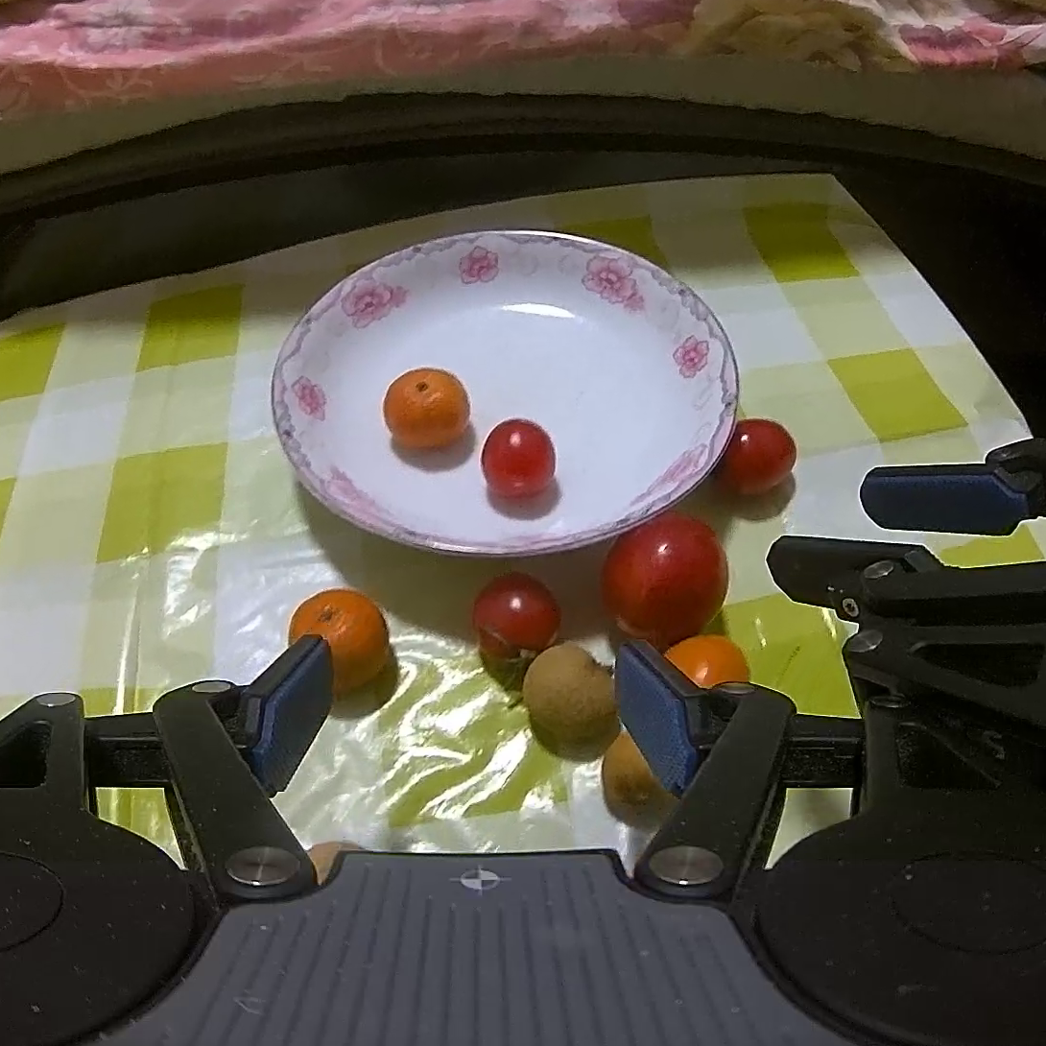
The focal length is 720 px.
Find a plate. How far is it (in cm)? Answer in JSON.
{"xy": [561, 368], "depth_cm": 30.5}
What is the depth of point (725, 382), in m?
0.259
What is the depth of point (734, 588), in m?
0.244
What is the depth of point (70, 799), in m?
0.065
